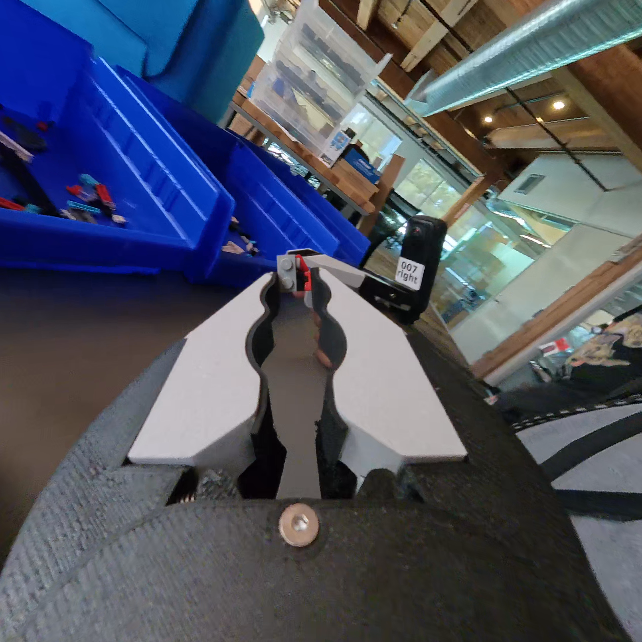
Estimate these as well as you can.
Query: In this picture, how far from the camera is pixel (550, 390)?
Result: 15.1 in.
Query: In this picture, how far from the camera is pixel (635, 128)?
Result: 123.7 in.
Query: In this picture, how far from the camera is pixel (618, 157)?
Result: 179.7 in.
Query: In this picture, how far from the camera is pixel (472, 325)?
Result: 200.0 in.
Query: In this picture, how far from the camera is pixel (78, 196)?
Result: 11.5 in.
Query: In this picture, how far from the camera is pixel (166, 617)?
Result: 1.7 in.
